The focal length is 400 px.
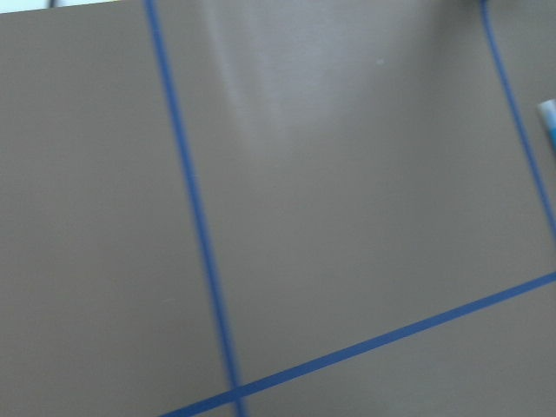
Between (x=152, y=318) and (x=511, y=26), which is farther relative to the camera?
(x=511, y=26)

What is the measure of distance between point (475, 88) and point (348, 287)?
321 mm

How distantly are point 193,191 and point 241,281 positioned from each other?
0.10 m

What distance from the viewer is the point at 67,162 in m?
0.38

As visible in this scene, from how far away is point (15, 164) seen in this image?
36.2 centimetres

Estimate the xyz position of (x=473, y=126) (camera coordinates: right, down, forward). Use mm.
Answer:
(251, -108, 519)

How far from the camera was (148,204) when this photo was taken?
0.39 meters

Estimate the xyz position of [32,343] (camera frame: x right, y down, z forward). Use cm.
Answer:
(-21.0, 11.4, 34.3)

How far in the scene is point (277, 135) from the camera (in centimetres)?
44.0

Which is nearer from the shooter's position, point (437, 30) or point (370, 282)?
point (370, 282)

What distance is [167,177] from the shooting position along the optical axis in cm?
39.8

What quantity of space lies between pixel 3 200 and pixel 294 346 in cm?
30.2

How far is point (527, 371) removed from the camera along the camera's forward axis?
481mm

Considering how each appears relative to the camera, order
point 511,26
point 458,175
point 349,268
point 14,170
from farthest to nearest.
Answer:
point 511,26 → point 458,175 → point 349,268 → point 14,170

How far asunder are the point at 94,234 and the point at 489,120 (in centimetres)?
49.4

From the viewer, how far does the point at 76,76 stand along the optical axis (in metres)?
0.39

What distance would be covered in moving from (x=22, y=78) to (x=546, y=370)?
0.66 metres

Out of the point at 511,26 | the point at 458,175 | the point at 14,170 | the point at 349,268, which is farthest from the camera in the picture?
the point at 511,26

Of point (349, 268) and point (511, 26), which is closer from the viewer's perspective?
point (349, 268)

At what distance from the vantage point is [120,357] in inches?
14.19

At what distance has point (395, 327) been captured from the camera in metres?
0.44

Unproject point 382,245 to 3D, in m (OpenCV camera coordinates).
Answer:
(0.117, 0.040, 0.453)

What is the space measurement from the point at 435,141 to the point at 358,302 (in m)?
0.22
